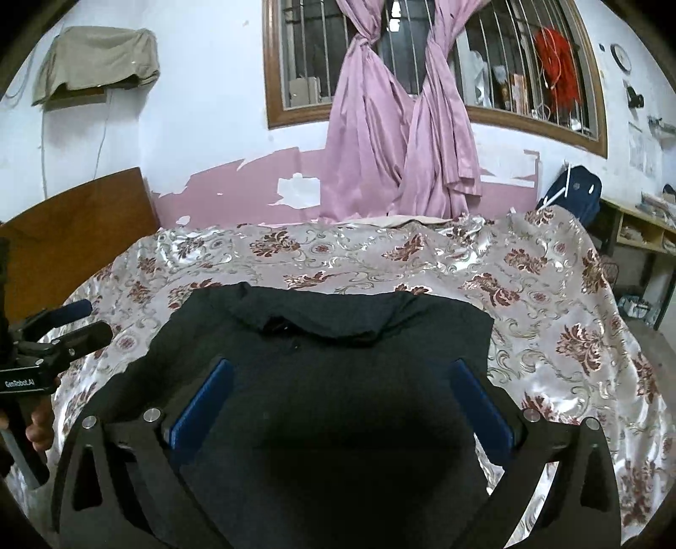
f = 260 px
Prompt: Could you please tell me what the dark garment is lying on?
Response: The patterned bed cover

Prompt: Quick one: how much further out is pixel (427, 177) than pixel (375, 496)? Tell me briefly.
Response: Roughly 761 millimetres farther from the camera.

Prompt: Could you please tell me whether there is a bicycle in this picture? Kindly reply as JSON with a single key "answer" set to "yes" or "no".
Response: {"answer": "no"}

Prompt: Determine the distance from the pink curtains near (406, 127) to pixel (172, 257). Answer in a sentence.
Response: That's roughly 1124 millimetres.

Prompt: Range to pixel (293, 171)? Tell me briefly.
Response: Around 1077 millimetres.

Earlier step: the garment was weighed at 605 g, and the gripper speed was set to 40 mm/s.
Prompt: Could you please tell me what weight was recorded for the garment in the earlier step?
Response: 605 g

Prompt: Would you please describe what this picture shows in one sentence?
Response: A dark garment is spread out on a patterned bed in a room with a barred window, while gripper jaws reach in from the lower edge and a hand holds another gripper at the left.

